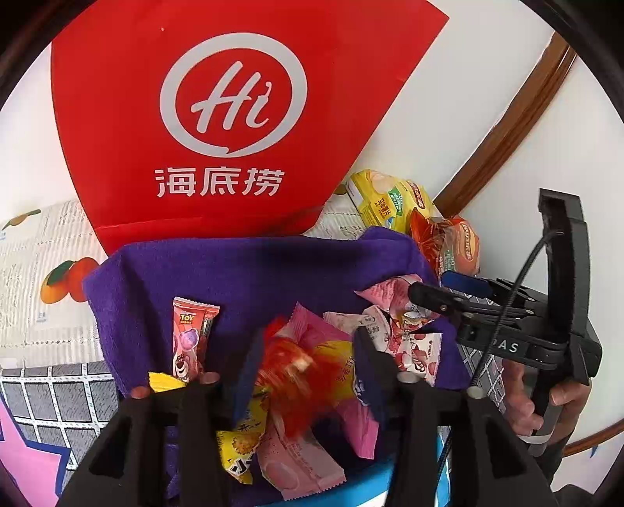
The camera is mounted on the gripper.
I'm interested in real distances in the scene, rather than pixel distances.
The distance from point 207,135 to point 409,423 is 0.166 meters.
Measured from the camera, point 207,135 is 0.118 meters away.
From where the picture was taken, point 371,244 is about 0.266 meters away.
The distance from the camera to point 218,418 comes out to 0.054 meters.
